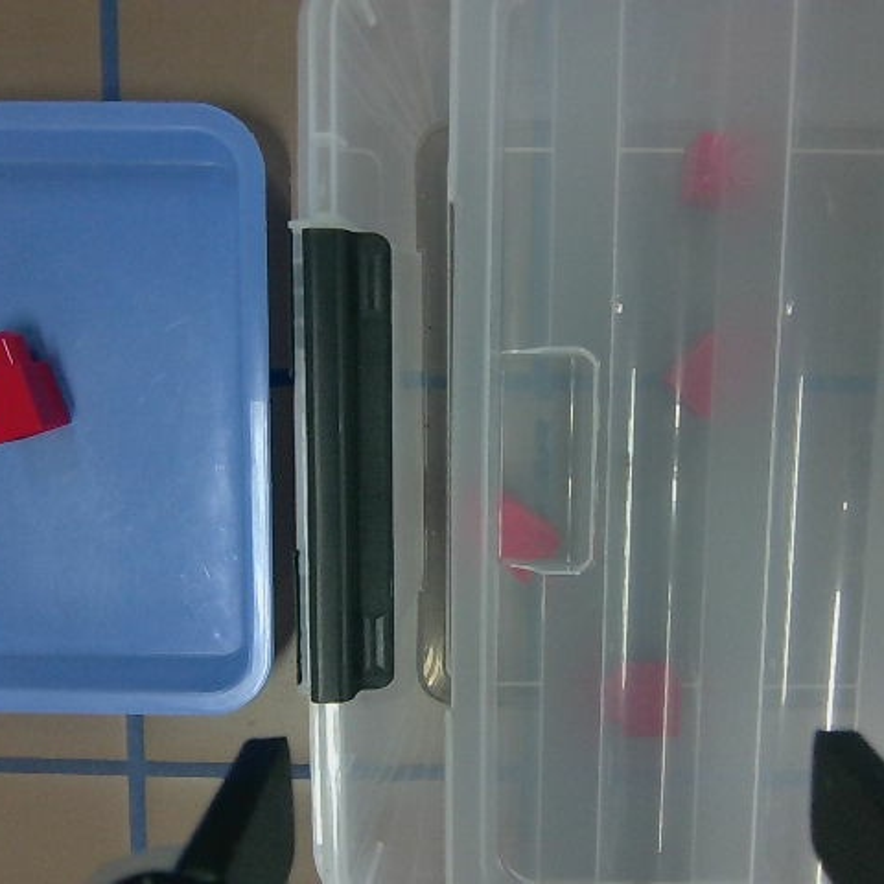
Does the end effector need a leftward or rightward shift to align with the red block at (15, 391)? left
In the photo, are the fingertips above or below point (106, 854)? above
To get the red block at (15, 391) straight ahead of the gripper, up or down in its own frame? up
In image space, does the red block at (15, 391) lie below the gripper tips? no
